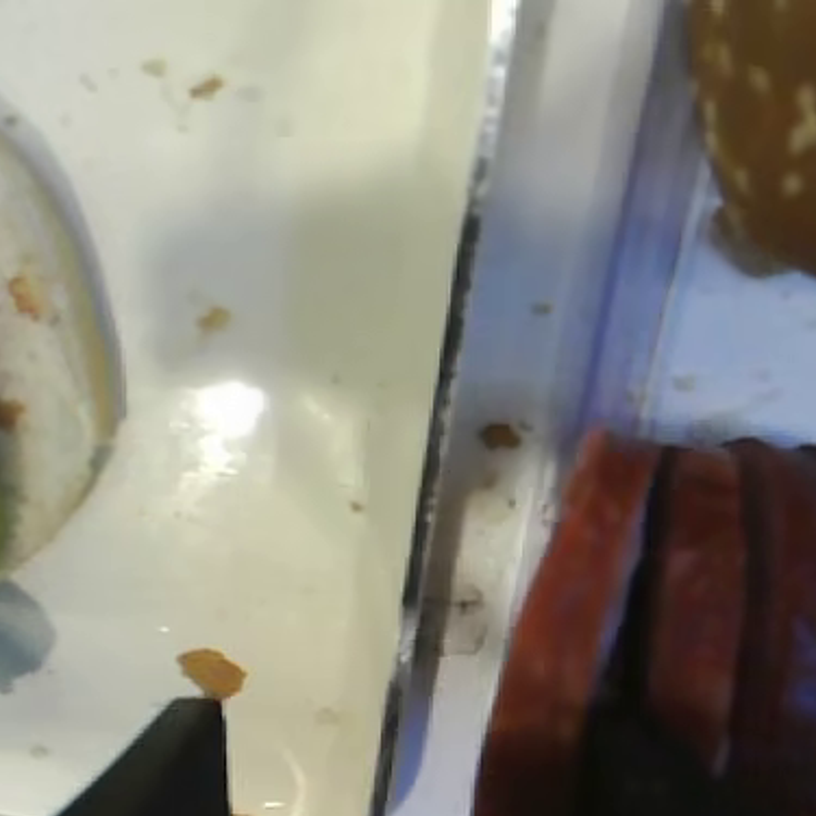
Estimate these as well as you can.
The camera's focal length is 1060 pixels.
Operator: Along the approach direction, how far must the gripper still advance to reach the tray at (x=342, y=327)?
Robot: 60 mm
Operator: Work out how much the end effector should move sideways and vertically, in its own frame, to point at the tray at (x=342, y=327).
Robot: 10 mm left and 30 mm up
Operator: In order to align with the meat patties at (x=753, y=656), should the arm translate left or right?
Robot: right
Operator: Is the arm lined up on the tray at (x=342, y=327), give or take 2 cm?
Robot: no
